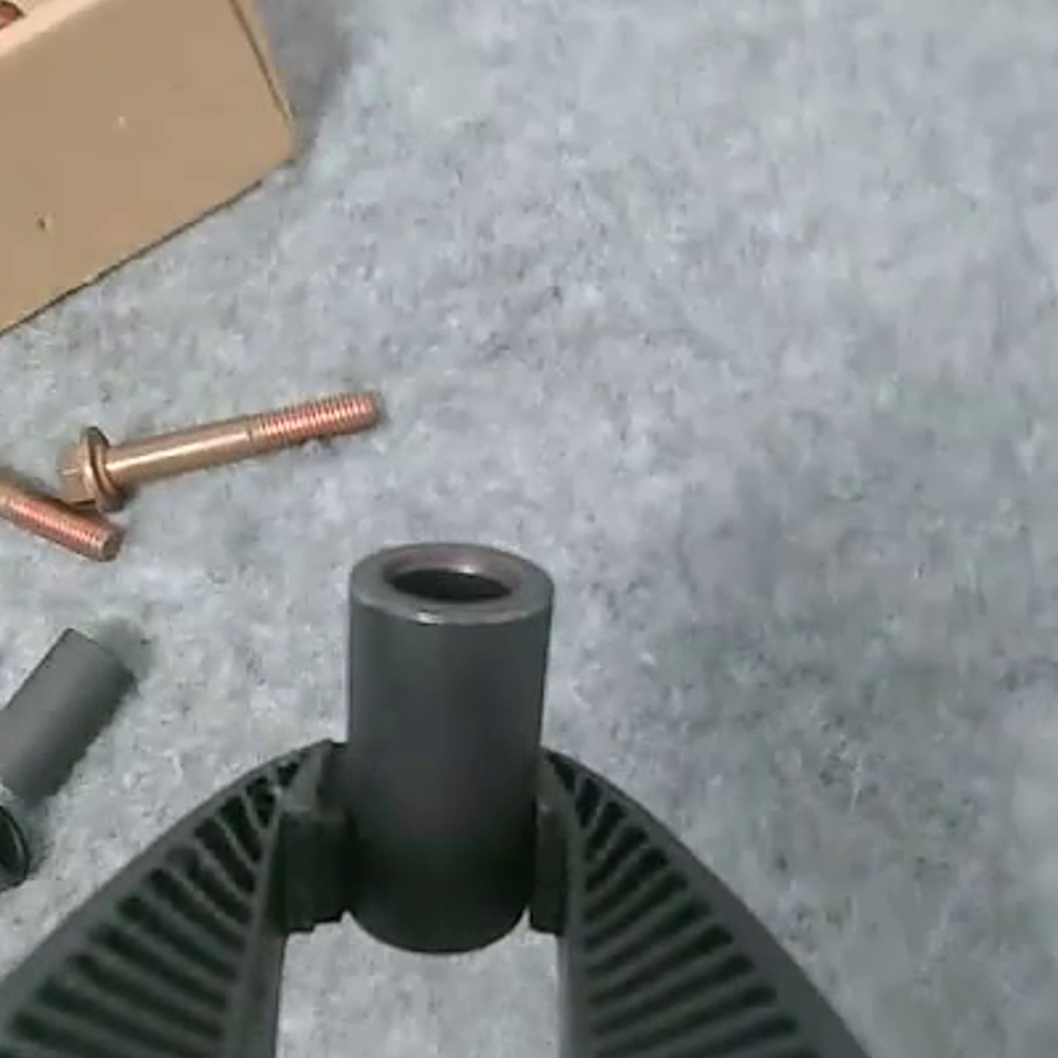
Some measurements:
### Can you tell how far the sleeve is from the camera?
4.5 inches

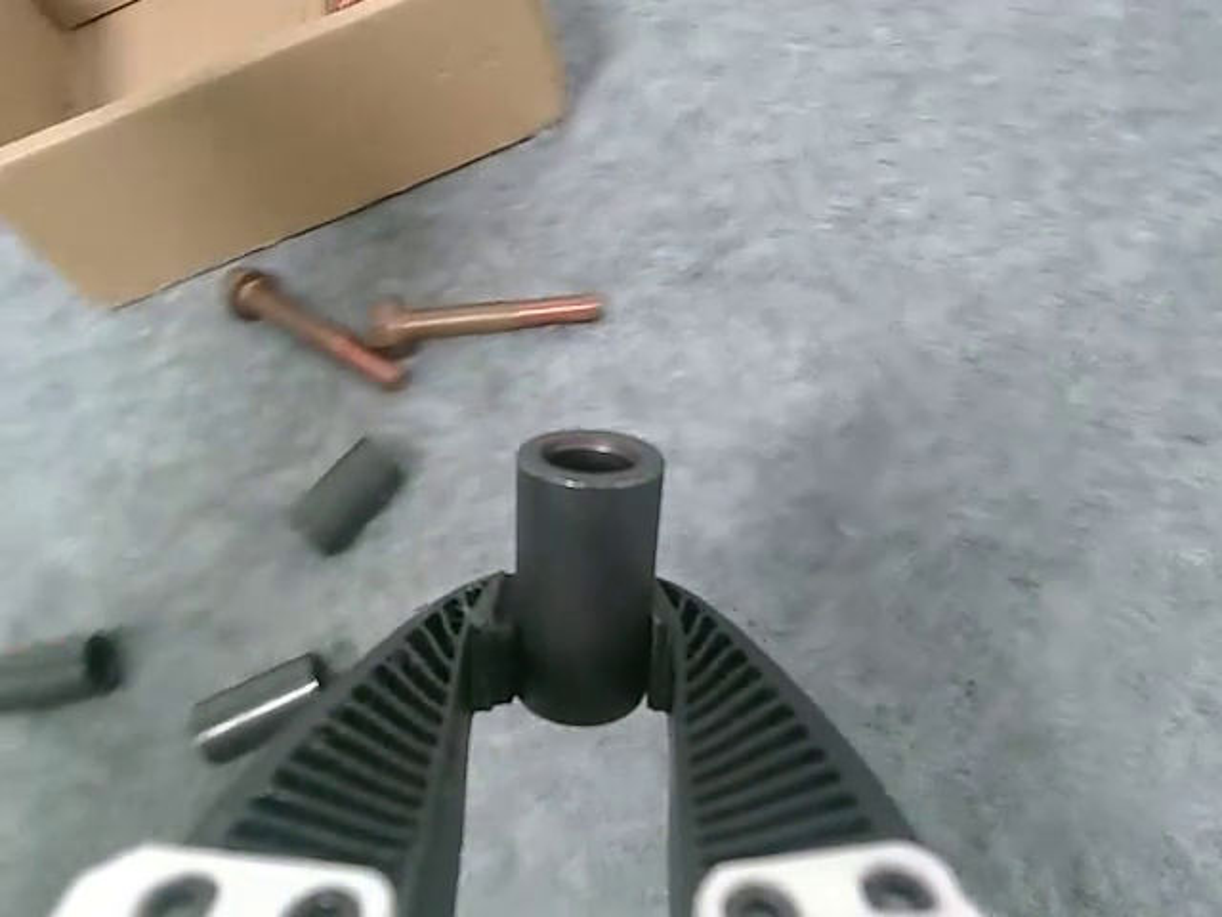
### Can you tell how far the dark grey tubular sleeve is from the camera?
4.5 inches

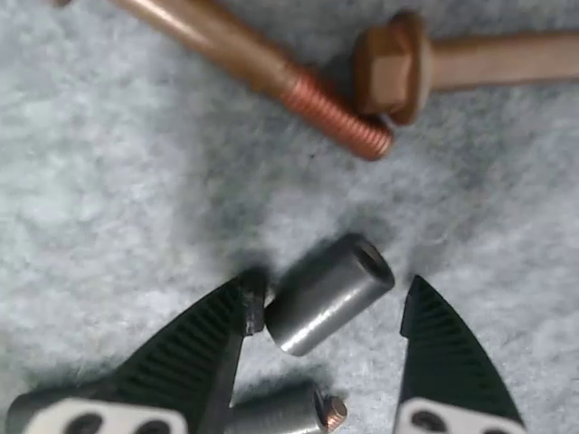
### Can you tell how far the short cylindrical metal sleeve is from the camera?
4.1 inches

